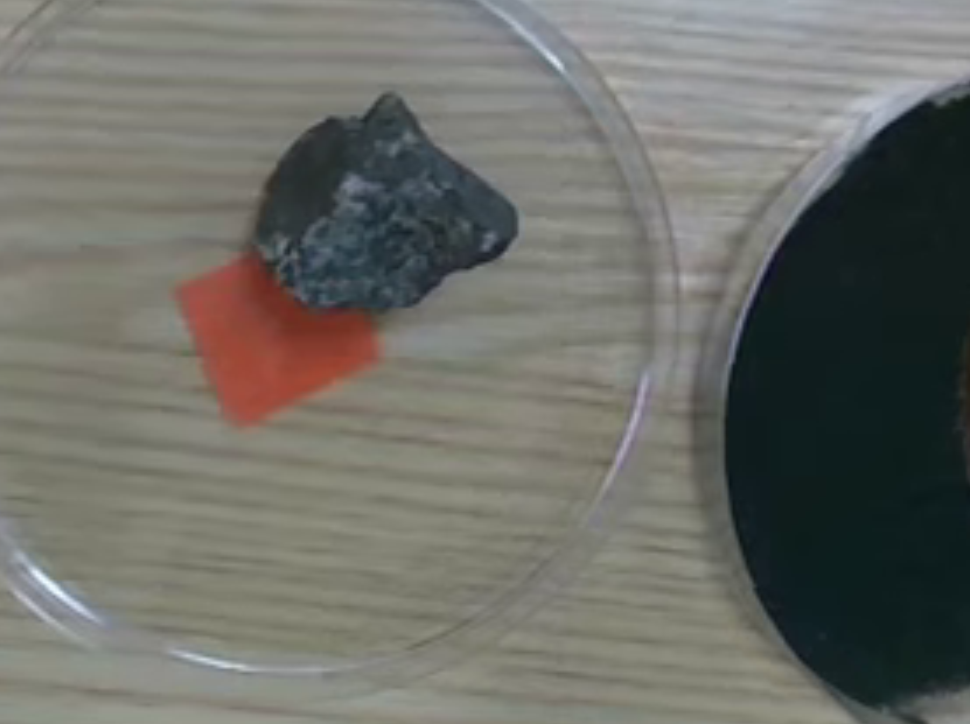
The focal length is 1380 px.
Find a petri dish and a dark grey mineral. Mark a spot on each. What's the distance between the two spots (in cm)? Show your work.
Petri dish: pixel (341, 543), depth ~ 17.8 cm
Dark grey mineral: pixel (372, 211), depth ~ 16.8 cm
Difference across the image ~ 4.2 cm
Depth difference = 17.8 - 16.8 = 1.0 cm
Total distance = sqrt(difference across the image**2 + depth difference**2) = sqrt(4.2**2 + 1.0**2) = 4.3 cm
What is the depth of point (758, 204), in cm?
17.7
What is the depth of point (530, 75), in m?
0.176
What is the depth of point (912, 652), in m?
0.177
